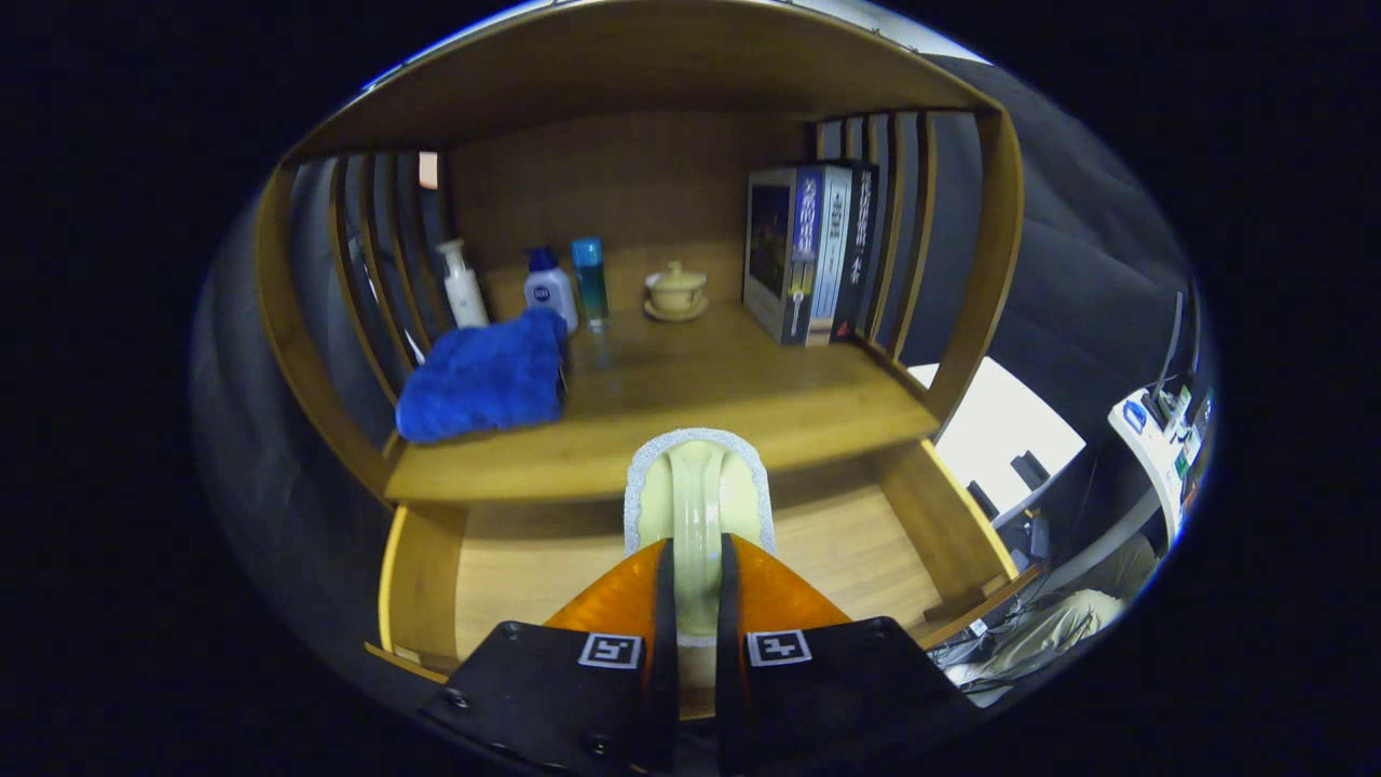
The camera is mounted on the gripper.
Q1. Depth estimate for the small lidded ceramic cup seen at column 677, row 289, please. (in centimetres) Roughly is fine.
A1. 42 centimetres

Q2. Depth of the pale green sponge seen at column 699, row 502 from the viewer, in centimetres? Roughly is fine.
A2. 14 centimetres

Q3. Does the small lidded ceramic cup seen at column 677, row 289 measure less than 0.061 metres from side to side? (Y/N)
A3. N

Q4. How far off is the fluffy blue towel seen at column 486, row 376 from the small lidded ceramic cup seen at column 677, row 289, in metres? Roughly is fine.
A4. 0.26 metres

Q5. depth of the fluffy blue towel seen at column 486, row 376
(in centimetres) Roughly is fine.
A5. 27 centimetres

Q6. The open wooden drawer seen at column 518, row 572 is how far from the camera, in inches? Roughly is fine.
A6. 10 inches

